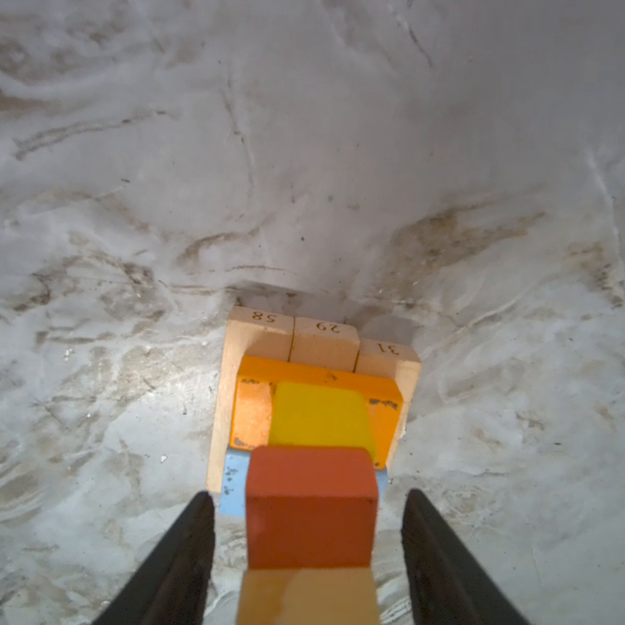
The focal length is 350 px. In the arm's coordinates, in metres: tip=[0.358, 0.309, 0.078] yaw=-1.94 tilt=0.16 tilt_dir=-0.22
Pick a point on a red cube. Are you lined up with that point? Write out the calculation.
Red cube: pixel (311, 509)
Spot straight below the gripper: (305, 512)
Gap right in the image ≈ 0.002 m
Gap up in the image ≈ 0.015 m
Image right, in the arm's axes = (cos(yaw), sin(yaw)) = (cos(-1.94), sin(-1.94)) = (-0.361, -0.933)
Image up, in the arm's axes = (-sin(yaw), cos(yaw)) = (0.933, -0.361)
Move = gap right × image right + gap up × image up = 0.002 × (-0.361, -0.933) + 0.015 × (0.933, -0.361) = (0.013, -0.007) m
Target = tip + move = (0.358, 0.309) + (0.013, -0.007) = (0.371, 0.302) m
Distance to move = √(0.013² + (-0.007)²) = 0.015 m
Lined up (within 0.02 m)? 0.015 < 0.02, so yes
